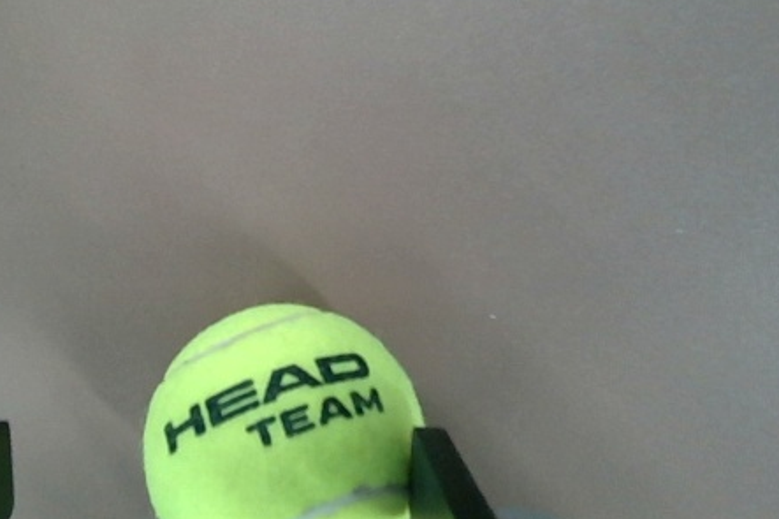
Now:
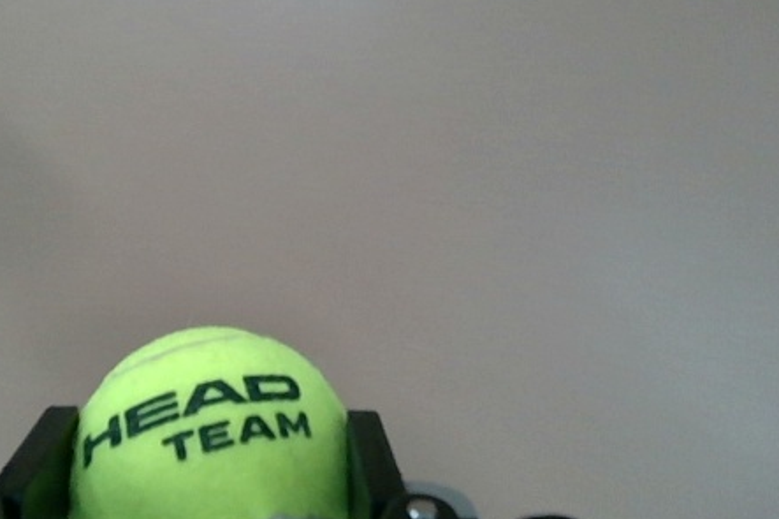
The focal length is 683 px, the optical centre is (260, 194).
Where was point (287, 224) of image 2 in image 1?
[751, 13]
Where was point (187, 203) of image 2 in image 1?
out of view
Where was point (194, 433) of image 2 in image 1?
moved
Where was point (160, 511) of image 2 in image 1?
moved
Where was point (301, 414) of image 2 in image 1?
moved
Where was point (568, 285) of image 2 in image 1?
out of view
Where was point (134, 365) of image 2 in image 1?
moved
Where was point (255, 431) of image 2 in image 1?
moved
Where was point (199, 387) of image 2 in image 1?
moved
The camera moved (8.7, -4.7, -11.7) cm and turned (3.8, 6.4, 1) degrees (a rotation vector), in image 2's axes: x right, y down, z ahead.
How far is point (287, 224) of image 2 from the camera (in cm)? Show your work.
Match in image 1: (751, 13)
Lens distortion: small
With the camera's turn undone = (751, 13) rotated by (-3.8, -6.4, -1) degrees = (635, 64)
Disparity in x = 635 - 287 = 348 px
Pixels from centre = 635 - 260 = 375 px
Depth = (focal length · move right - pixels from centre · move ahead) / disparity = (683 · 8.7 - 375 · (-11.7)) / 348 = (5942.1 - (-4387.5)) / 348 = 10329.6 / 348 = 29.7 cm
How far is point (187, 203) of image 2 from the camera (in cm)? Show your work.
Match in image 1: out of view, so can't triangulate
Estimated depth ≈ 29.5 cm
